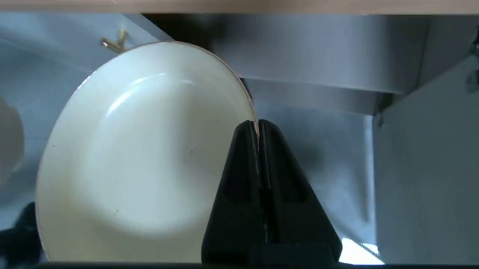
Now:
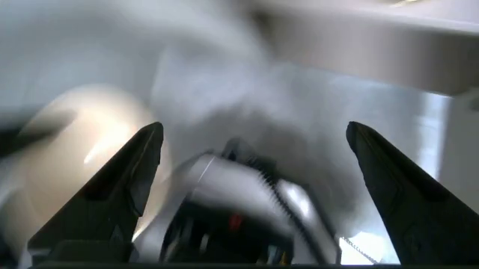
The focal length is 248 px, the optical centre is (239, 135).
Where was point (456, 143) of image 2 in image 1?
[378, 152]
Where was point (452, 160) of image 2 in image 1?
[378, 163]
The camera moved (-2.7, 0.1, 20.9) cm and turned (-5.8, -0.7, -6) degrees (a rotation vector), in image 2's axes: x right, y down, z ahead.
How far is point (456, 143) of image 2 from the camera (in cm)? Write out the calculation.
Match in image 1: (378, 152)
Lens distortion: small
Corrected for the turn = (378, 152) rotated by (5.8, 0.7, 6) degrees = (380, 142)
Parallax in x = 380 − 456 = -76 px
Pixels from centre = 380 − 239 = 141 px
Depth = (focal length × move right − pixels from centre × move ahead) / parallax = (248 × (-2.7) − 141 × 20.9) / (-76) = (-669.6 − 2946.9) / (-76) = -3616.5 / (-76) = 47.6 cm
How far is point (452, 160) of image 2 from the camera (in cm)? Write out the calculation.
Match in image 1: (378, 163)
Lens distortion: small
Corrected for the turn = (378, 163) rotated by (5.8, 0.7, 6) degrees = (378, 152)
Parallax in x = 378 − 452 = -74 px
Pixels from centre = 378 − 239 = 139 px
Depth = (focal length × move right − pixels from centre × move ahead) / parallax = (248 × (-2.7) − 139 × 20.9) / (-74) = (-669.6 − 2905.1) / (-74) = -3574.7 / (-74) = 48.3 cm
